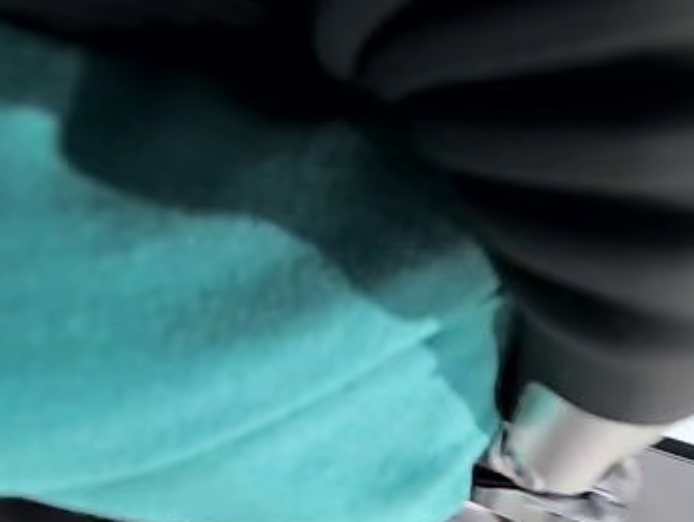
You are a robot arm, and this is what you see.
the surface at (186, 460) camera distance:
8.4 cm.
range to the surface at (234, 365):
8.2 cm.
the surface at (397, 200)–the surface at (177, 194) distance:
3.2 cm.
